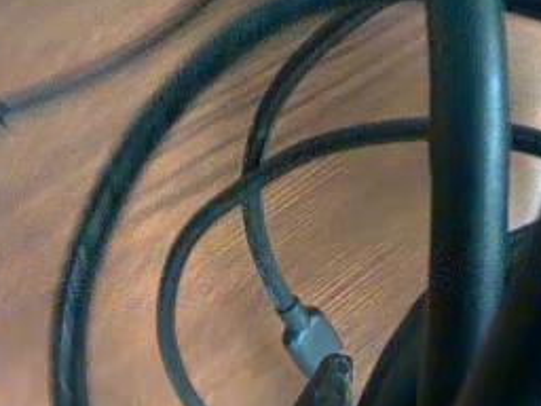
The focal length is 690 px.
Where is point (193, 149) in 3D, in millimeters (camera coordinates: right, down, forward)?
(-31, -24, 311)

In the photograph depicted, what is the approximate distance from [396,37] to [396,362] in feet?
0.907

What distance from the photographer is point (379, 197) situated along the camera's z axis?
1.045ft

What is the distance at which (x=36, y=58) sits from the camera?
30.8cm

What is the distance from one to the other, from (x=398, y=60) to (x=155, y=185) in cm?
12.8

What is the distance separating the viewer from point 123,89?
31.0 centimetres

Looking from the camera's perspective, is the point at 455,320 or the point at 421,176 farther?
the point at 421,176

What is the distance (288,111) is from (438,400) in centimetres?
25.5

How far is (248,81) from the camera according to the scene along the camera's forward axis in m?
0.318

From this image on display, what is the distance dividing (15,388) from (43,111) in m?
0.108

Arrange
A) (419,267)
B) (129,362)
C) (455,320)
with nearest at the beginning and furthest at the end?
1. (455,320)
2. (129,362)
3. (419,267)

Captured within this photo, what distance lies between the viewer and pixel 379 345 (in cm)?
30.9

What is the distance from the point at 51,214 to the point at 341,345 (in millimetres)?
130

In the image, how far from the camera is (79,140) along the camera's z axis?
0.305 meters

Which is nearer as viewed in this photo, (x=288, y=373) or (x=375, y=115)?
(x=288, y=373)

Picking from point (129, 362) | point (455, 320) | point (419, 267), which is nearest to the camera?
point (455, 320)

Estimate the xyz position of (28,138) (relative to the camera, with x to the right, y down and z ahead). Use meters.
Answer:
(-0.095, -0.027, 0.303)

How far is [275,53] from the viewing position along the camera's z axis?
0.323m

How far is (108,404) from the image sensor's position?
0.291 meters

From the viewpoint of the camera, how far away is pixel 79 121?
1.005 ft

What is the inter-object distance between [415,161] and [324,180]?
0.046m

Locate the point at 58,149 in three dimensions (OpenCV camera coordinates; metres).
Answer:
(-0.084, -0.023, 0.303)
